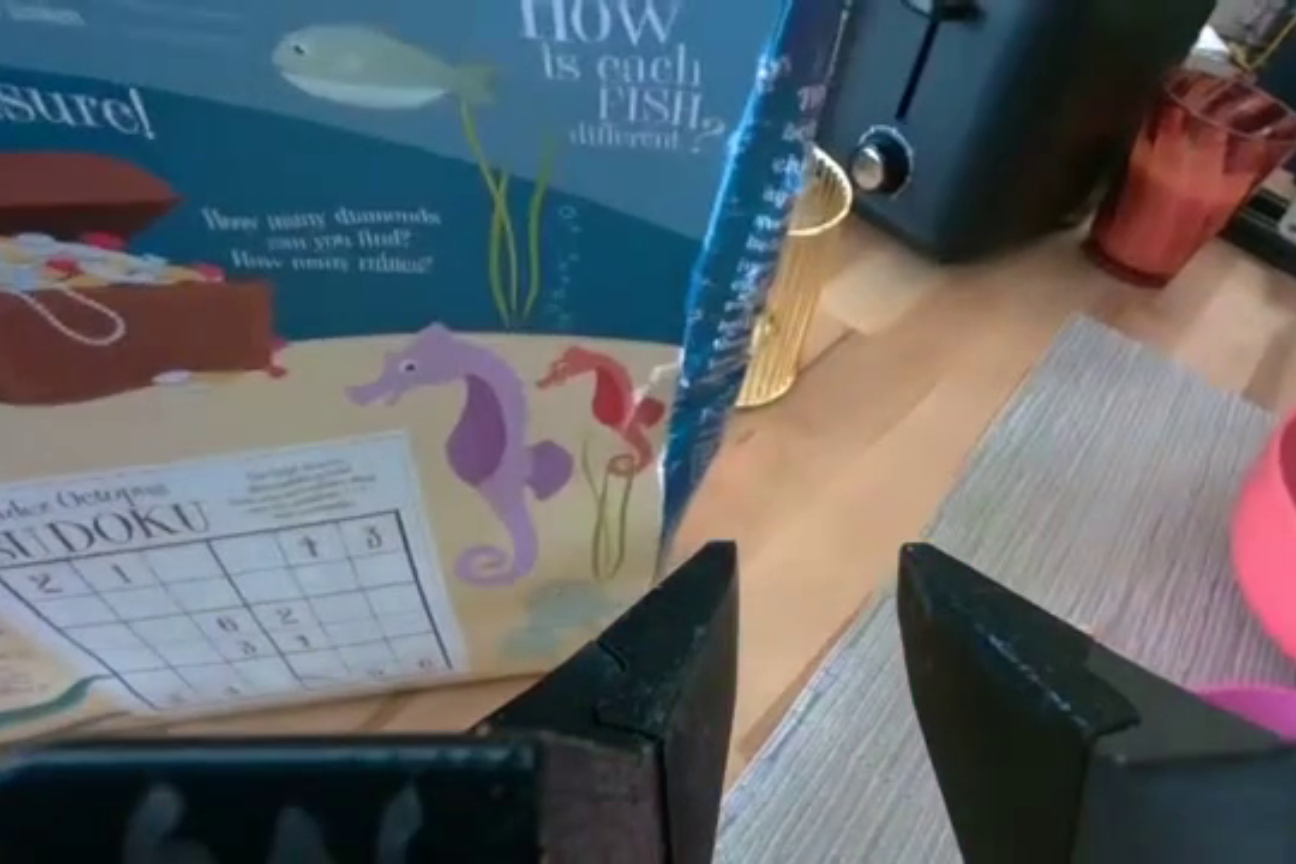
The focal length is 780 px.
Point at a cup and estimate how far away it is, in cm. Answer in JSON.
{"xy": [1220, 133], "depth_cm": 43.7}
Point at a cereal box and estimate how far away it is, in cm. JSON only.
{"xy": [373, 226], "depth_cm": 13.0}
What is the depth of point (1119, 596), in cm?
34.0
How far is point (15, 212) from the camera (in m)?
0.114
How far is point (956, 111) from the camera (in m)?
0.414
